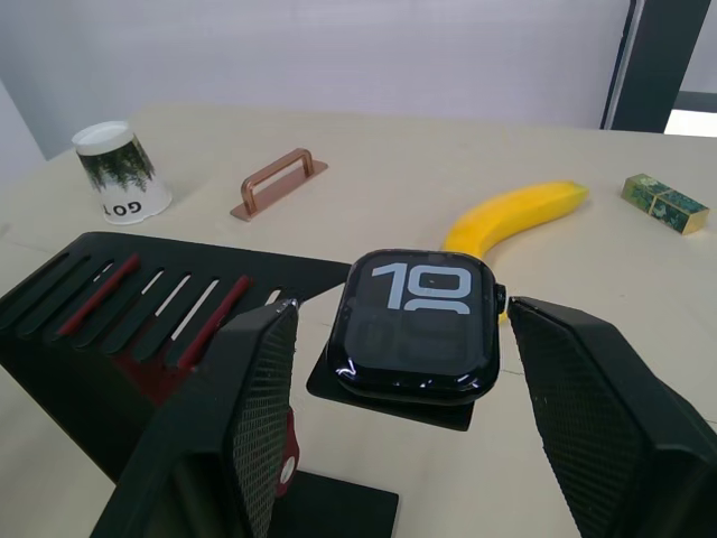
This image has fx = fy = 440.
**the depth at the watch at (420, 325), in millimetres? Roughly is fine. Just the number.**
100

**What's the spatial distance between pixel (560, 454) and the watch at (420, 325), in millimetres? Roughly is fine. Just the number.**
37

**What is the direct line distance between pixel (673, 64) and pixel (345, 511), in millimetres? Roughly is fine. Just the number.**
722

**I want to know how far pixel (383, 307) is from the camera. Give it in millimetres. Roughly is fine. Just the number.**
104

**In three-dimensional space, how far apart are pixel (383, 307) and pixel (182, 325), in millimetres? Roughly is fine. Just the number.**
65

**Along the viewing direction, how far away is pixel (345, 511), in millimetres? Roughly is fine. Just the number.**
232

